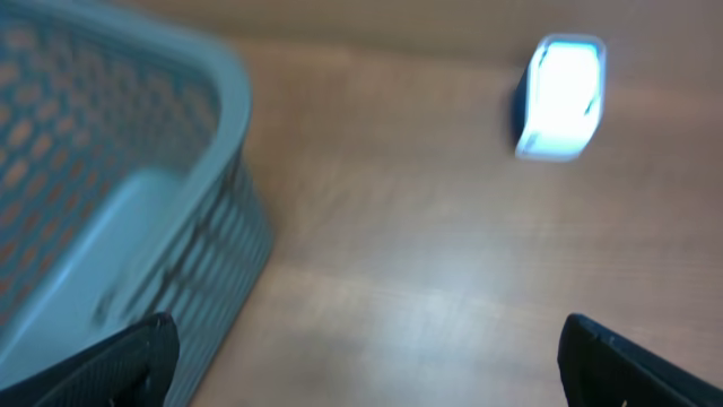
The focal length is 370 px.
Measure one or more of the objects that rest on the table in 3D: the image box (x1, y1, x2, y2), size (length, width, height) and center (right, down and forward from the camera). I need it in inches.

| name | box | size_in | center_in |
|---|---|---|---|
| blue and white box | [514, 34, 606, 162] | [7.2, 4.0, 3.7] | [10.6, -6.4, 20.2] |

